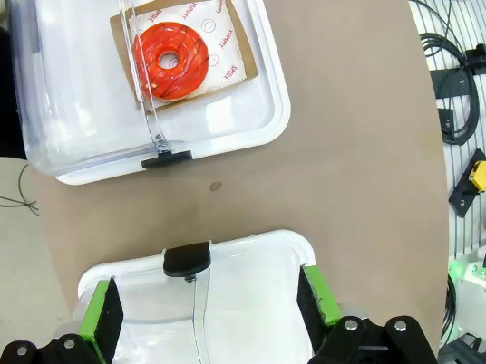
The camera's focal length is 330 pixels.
[INFO] required jaw opening for the red donut: 0.081 m
[INFO] the red donut camera range: 0.349 m
